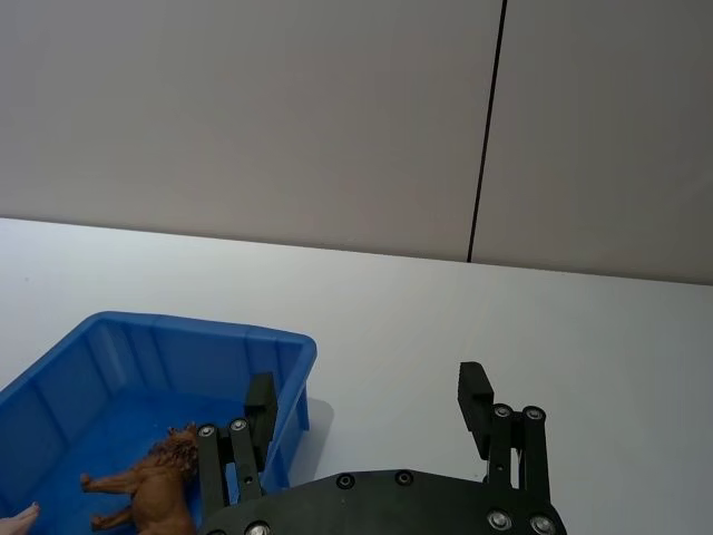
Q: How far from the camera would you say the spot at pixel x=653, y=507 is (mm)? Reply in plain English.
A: The depth of the spot at pixel x=653, y=507 is 276 millimeters.
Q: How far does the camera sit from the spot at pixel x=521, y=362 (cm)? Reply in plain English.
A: Seen from the camera, the spot at pixel x=521, y=362 lies at a depth of 38.8 centimeters.
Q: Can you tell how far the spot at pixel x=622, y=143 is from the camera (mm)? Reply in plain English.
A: The camera sees the spot at pixel x=622, y=143 at a depth of 434 millimeters.
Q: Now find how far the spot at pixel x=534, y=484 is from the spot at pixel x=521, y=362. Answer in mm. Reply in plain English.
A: The actual distance between the spot at pixel x=521, y=362 and the spot at pixel x=534, y=484 is close to 276 millimeters.
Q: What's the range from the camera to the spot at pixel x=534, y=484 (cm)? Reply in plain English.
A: The spot at pixel x=534, y=484 is at a depth of 13.0 centimeters.
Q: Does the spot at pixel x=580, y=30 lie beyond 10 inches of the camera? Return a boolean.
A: true
